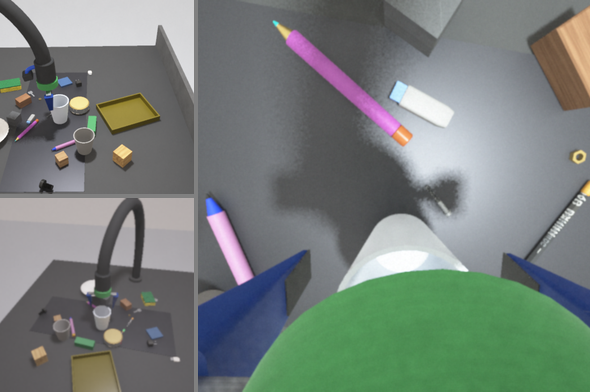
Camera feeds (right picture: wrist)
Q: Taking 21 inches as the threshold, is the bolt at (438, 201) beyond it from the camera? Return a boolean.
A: false
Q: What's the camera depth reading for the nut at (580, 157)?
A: 8.8 inches.
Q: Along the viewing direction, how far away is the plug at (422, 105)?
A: 8.0 inches or so.
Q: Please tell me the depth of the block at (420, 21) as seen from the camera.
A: Estimated at 6.5 inches.
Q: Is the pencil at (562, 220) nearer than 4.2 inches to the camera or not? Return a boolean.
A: false
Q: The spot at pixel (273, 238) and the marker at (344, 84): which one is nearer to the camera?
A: The marker at (344, 84) is the nearer one.
